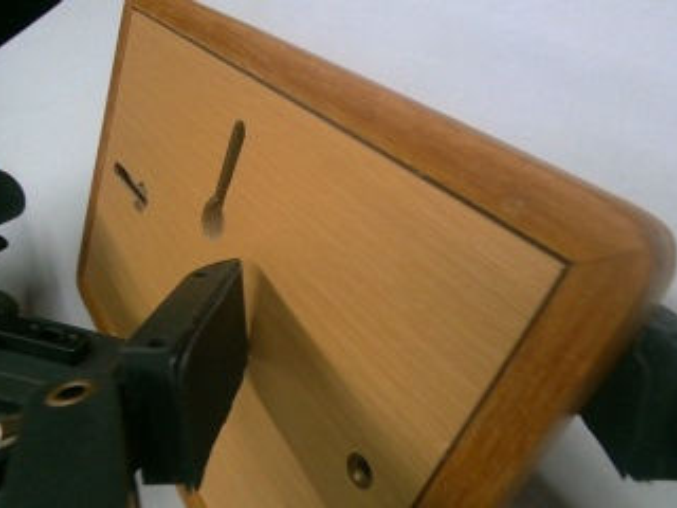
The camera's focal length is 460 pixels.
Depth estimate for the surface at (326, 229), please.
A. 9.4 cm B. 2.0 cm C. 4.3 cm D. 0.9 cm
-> A
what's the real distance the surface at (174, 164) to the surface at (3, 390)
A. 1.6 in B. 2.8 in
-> B
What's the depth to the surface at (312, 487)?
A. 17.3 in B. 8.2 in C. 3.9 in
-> C
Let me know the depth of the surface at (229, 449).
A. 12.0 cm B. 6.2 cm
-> A
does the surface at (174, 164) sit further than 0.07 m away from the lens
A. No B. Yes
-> B
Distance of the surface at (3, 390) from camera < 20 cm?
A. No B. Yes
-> B
